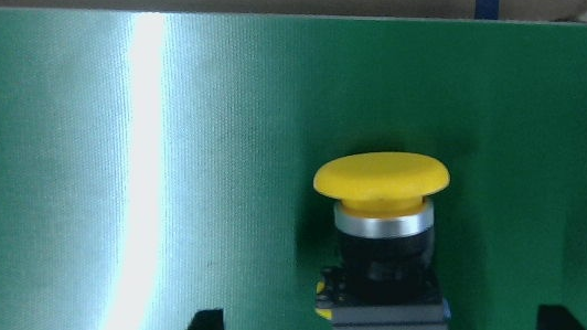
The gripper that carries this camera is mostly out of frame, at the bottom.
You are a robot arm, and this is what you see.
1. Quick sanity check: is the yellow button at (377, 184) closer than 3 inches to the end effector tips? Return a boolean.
True
